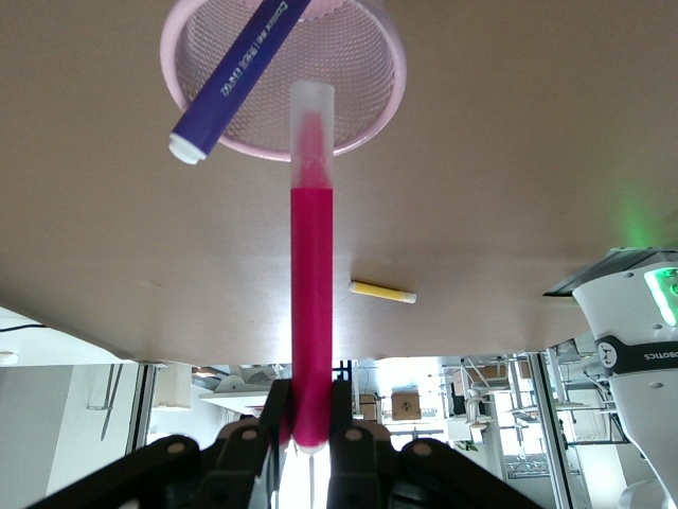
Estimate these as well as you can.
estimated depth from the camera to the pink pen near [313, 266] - 14 cm
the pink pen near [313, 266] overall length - 13 cm
